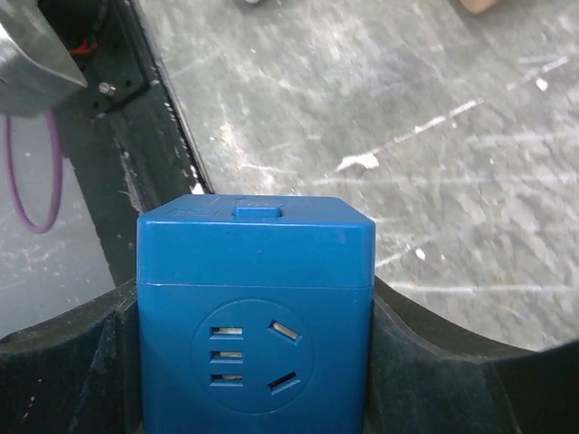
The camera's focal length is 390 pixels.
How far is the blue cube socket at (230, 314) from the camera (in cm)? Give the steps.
Physical span ≈ 5.6 cm
Edges: (140, 314), (370, 314)
Apparent span = 370 − 140 = 230 px
Depth = focal length × physical span ÷ apparent span = 390 × 5.6 ÷ 230 = 9.5 cm
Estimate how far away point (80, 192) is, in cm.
38.1
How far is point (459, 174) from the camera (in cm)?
28.3
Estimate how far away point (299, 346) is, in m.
0.095
